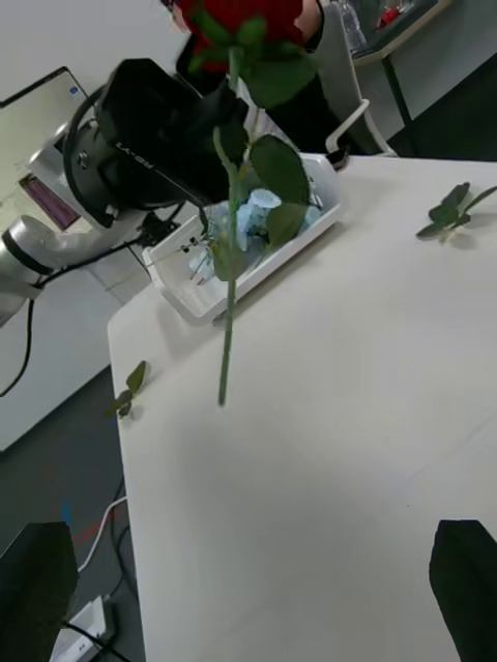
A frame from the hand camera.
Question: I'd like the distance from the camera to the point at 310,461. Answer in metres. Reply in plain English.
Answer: From the viewpoint of this photo, the point at 310,461 is 0.429 m away.

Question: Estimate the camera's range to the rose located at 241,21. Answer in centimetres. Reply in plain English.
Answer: The rose located at 241,21 is at a depth of 26.2 cm.

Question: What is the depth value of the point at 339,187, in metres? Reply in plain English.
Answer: The camera sees the point at 339,187 at a depth of 0.710 m.

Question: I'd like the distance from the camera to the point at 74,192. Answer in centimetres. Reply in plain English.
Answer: The z-distance from the camera to the point at 74,192 is 36.1 cm.

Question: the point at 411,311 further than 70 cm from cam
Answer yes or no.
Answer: no

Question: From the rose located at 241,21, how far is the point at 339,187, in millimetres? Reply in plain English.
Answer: The Euclidean distance from the rose located at 241,21 to the point at 339,187 measures 481 mm.

